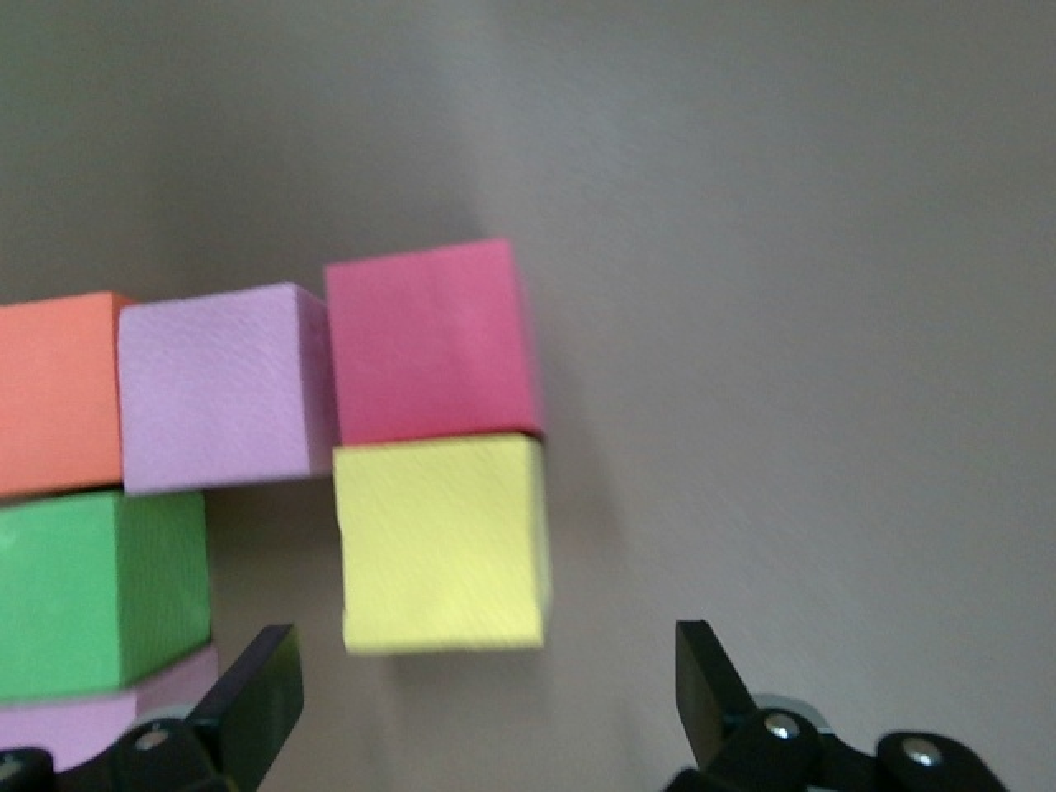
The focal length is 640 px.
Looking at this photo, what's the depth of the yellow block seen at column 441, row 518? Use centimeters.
about 18.2 centimeters
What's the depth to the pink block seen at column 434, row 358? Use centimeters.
about 19.2 centimeters
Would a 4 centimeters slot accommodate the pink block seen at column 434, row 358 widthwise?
no
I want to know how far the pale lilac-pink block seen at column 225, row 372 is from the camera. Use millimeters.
about 192 millimeters
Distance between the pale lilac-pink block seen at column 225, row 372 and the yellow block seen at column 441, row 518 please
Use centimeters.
about 8.0 centimeters
